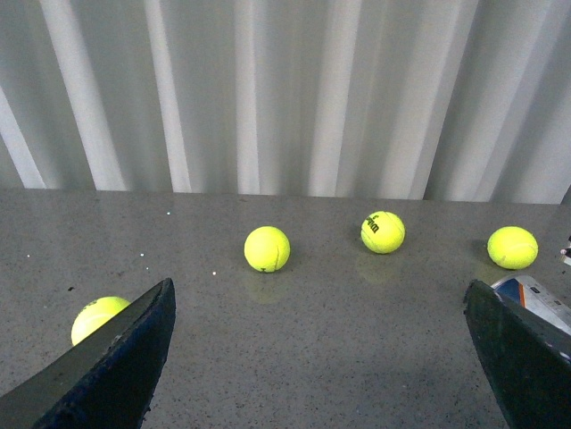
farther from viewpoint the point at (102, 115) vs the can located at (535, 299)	the point at (102, 115)
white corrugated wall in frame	yes
